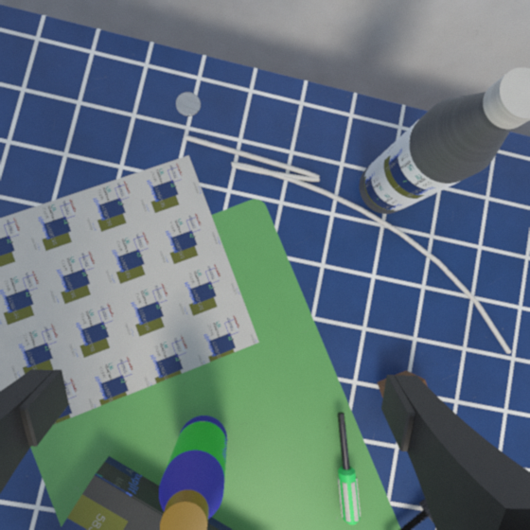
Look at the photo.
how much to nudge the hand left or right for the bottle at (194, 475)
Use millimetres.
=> left 39 millimetres
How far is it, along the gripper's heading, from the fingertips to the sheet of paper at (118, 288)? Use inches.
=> 9.1 inches
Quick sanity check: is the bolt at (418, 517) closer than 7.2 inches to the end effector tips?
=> no
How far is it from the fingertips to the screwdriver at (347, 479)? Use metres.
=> 0.300 metres
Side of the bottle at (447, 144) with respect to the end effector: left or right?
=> right
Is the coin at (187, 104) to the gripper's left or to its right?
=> left
